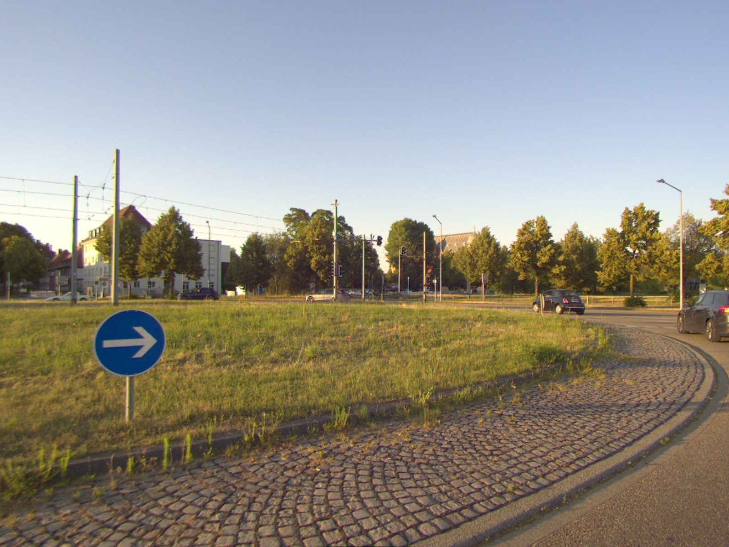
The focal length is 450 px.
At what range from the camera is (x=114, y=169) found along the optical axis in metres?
25.0

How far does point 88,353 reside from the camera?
6911mm

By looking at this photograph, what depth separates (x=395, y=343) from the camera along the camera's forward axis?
29.2 ft

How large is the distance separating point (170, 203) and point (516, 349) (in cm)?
6229

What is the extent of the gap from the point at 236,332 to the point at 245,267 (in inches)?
2206

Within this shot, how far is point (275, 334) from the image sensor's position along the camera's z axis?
30.6 ft

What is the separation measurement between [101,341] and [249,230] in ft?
235

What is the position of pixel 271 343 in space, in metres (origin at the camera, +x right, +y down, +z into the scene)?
(-1.75, 1.27, 8.44)

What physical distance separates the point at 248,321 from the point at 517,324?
7.70 metres

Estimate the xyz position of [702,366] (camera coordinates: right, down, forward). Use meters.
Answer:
(6.00, 1.59, 7.93)

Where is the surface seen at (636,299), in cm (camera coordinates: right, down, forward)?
(2513, 235, 4146)

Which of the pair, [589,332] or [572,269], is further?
[572,269]

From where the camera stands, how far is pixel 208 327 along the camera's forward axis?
9778mm

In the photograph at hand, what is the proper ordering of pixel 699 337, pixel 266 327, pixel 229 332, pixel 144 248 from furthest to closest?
pixel 144 248
pixel 699 337
pixel 266 327
pixel 229 332

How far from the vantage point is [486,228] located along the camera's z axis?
63.2m

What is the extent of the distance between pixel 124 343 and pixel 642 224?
4611 cm

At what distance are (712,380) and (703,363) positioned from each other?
148 centimetres

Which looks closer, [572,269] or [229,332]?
[229,332]

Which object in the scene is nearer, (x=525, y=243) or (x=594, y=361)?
(x=594, y=361)

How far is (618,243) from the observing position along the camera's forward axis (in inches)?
1609

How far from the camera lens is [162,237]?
58.5 m

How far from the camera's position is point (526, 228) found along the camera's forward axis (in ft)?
167

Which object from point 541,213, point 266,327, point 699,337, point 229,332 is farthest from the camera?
point 541,213
